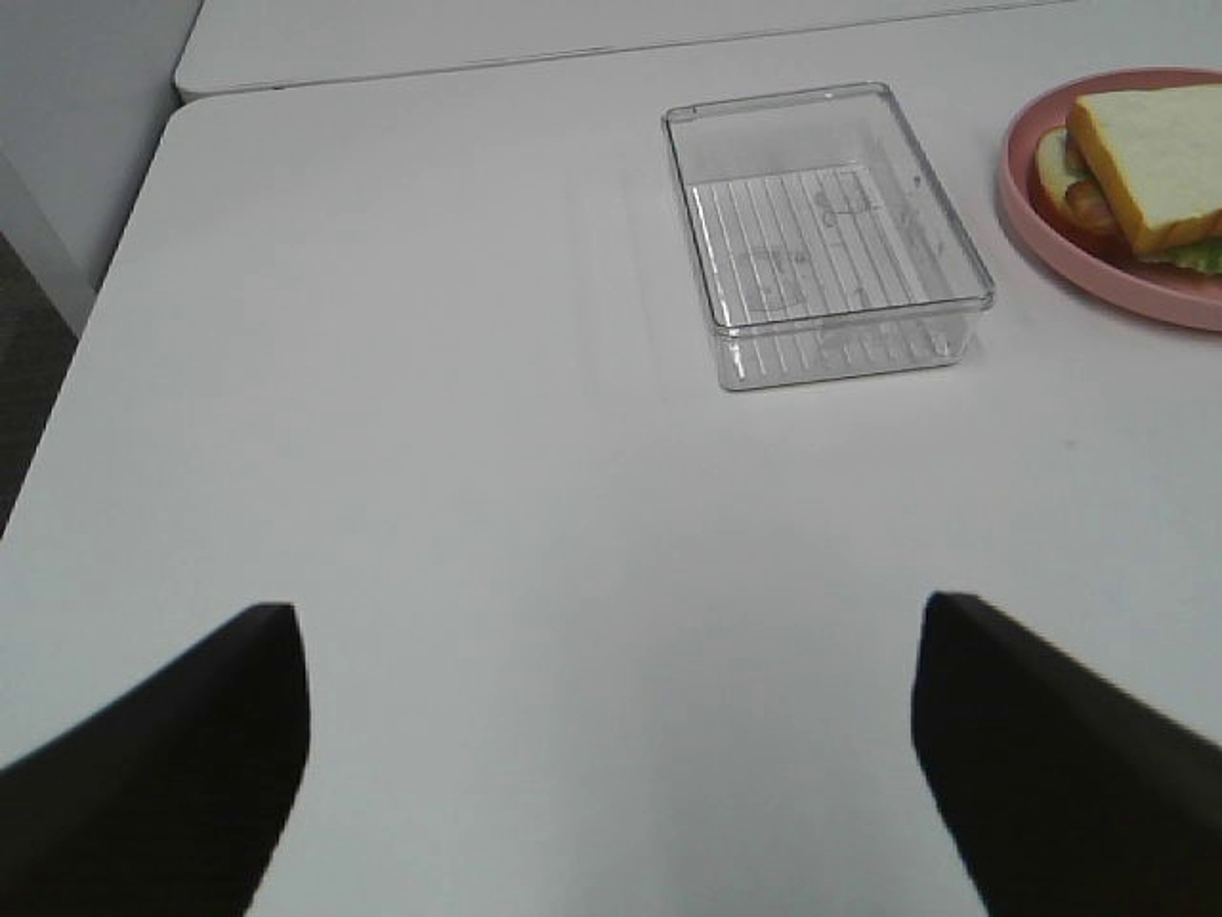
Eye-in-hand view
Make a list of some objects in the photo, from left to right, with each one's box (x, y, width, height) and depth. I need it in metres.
1. clear plastic basket: [664, 82, 329, 308]; 0.544 m
2. pink plate: [999, 69, 223, 262]; 0.466 m
3. sandwich: [1033, 84, 189, 191]; 0.488 m

